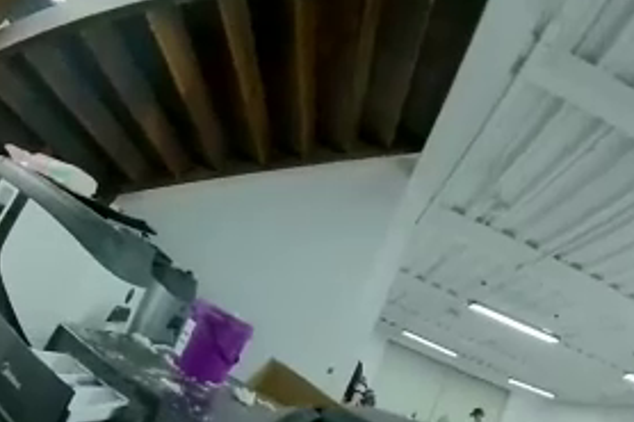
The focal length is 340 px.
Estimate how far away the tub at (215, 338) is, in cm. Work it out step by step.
True size ≈ 13.5 cm
Edges: (184, 335), (237, 362)
Size in pixels = √((237 - 184)² + (362 - 335)²) = 59 px
Depth = focal length · true size / size in pixels = 340 · 13.5 / 59 = 77.8 cm
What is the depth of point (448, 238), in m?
3.231
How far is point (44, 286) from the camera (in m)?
0.694
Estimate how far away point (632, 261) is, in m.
2.212
